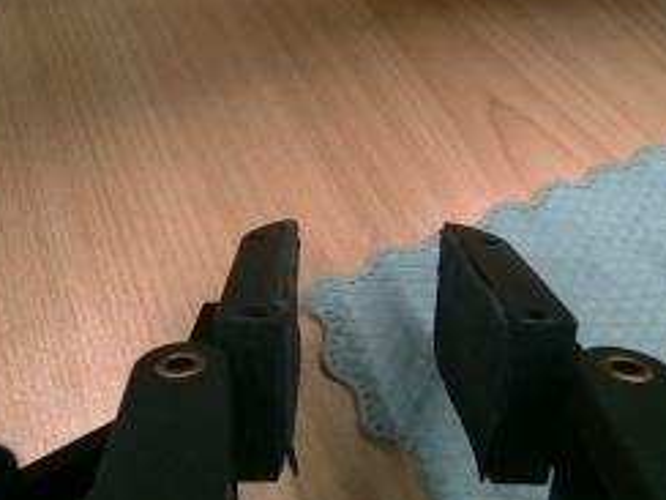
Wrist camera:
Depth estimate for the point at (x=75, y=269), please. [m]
I'd say 0.124 m.
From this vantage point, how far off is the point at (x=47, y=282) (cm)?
Roughly 12.2 cm.
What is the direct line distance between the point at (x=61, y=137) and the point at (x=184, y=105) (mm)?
approx 31 mm
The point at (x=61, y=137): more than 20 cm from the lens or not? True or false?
false
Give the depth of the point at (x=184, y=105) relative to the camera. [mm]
Depth: 149 mm.
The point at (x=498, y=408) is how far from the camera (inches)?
Estimated at 2.8 in.
